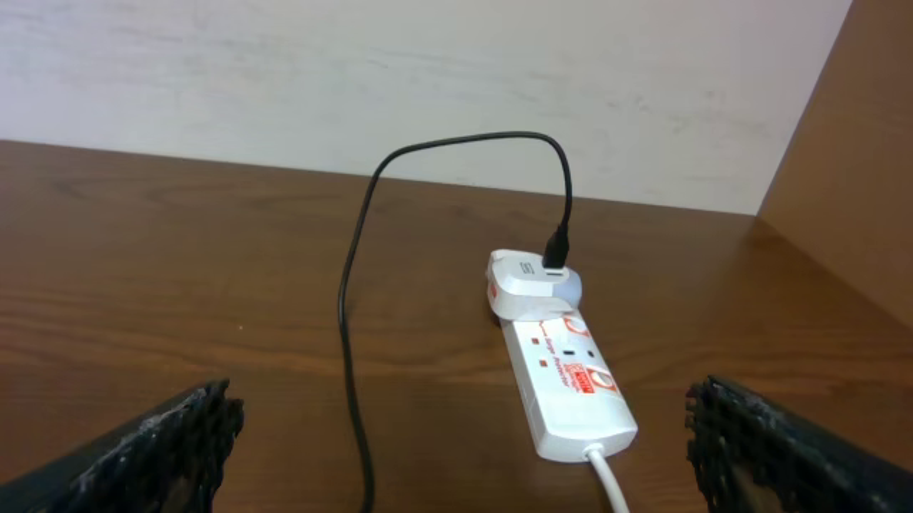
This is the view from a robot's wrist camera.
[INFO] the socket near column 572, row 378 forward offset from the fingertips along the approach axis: 0.169 m
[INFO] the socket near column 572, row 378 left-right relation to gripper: right
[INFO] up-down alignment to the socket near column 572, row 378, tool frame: down: 0.128 m
